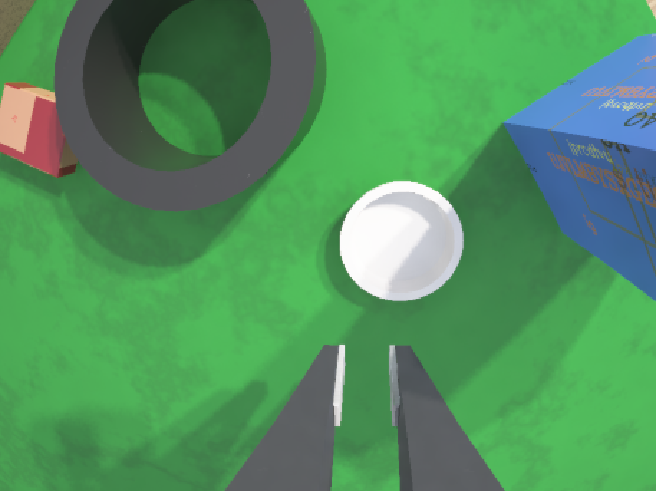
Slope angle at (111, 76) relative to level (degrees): 90
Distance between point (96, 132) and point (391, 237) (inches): 5.3
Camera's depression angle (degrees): 72
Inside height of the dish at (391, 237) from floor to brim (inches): 0.4
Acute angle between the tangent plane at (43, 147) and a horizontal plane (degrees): 0
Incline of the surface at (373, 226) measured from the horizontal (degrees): 0
